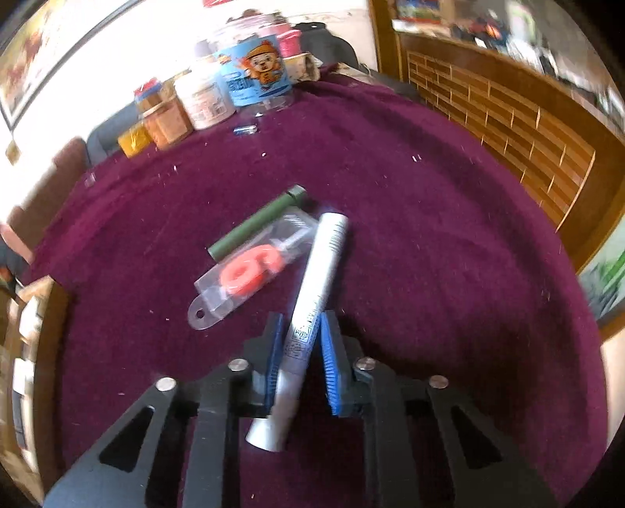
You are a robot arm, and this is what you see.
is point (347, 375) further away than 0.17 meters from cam No
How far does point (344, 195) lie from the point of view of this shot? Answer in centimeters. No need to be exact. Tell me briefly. Along the camera's viewing axis, point (344, 195) is 18 centimeters out.
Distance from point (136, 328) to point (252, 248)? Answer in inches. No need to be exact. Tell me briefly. The distance of point (252, 248) from point (136, 328) is about 5 inches.
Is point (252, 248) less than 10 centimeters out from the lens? No
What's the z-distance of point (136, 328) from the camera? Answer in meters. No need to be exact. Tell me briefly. The range from the camera to point (136, 328) is 0.15 meters.
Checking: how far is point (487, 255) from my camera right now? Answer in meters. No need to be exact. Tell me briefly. Point (487, 255) appears at a camera distance of 0.13 meters.
